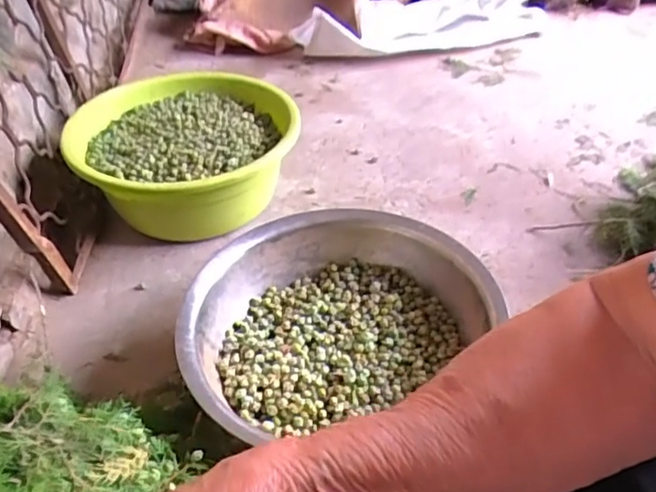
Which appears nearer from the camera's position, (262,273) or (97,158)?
(262,273)

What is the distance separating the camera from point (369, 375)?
30.92 inches

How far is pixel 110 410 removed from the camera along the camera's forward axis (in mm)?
683

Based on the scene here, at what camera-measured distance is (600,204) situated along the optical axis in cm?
115.0

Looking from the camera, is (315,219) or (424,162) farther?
(424,162)

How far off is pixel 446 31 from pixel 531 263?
1240 millimetres

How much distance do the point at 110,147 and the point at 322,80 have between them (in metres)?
0.742

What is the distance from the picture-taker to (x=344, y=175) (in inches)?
48.83

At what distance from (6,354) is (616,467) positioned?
0.871 meters

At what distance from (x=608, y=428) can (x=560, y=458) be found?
0.027 m

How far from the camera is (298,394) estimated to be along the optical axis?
2.501ft

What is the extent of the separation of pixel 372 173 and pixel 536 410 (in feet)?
3.346

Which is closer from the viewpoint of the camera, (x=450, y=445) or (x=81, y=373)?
(x=450, y=445)

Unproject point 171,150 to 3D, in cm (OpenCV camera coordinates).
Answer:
(-29.1, -17.8, 103.5)

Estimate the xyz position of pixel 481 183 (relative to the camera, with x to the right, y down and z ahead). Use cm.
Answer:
(34.1, -13.8, 123.6)

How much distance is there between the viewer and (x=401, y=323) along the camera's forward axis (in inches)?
33.33

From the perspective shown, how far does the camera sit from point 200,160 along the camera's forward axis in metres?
1.021

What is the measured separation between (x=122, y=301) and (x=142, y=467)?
40.5 cm

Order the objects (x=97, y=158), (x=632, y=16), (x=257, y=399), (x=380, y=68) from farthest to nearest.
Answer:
(x=632, y=16), (x=380, y=68), (x=97, y=158), (x=257, y=399)

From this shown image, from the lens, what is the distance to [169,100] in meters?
1.204

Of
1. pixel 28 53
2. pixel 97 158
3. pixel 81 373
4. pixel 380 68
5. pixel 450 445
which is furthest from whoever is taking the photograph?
pixel 380 68

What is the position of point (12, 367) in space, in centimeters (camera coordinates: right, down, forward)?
(-48.2, 18.6, 84.6)

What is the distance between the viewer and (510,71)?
1.660 m
